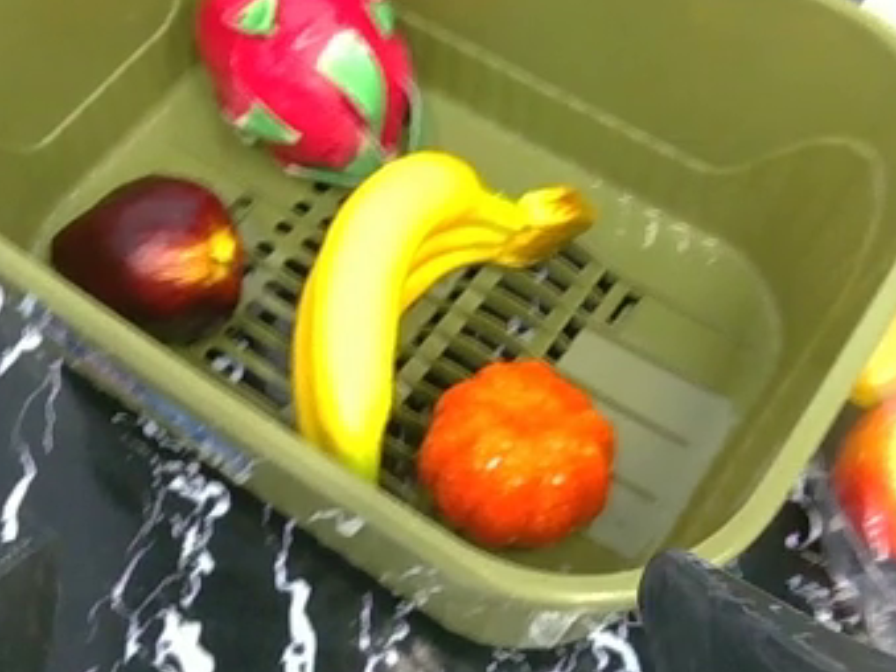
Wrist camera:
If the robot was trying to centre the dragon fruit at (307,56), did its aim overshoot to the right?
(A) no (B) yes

B

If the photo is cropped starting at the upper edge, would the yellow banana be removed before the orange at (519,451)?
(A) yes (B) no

A

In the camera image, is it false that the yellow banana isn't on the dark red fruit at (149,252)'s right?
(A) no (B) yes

B

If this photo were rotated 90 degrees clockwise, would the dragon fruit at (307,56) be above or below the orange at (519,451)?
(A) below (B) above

B

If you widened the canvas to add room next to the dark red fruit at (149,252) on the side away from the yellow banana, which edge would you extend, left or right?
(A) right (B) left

B

